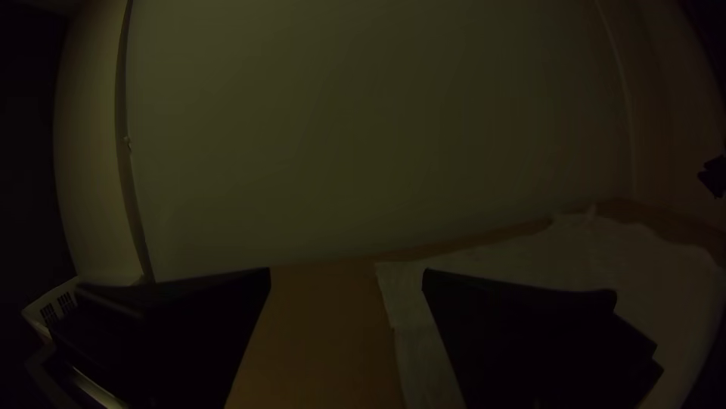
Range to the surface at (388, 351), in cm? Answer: About 25.1 cm.
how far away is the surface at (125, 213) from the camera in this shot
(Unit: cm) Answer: About 50.2 cm.
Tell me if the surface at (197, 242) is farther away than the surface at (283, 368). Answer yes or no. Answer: Yes.
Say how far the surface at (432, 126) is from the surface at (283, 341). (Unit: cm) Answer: About 48.7 cm.
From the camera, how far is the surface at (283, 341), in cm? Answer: About 28.7 cm.
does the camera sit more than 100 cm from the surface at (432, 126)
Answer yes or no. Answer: No.
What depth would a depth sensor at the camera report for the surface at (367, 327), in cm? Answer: About 29.9 cm.
